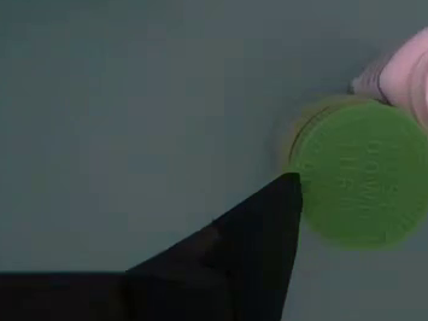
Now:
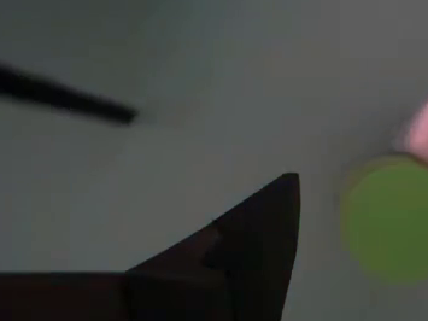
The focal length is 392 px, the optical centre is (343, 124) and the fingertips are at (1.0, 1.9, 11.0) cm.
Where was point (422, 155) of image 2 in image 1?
[394, 98]
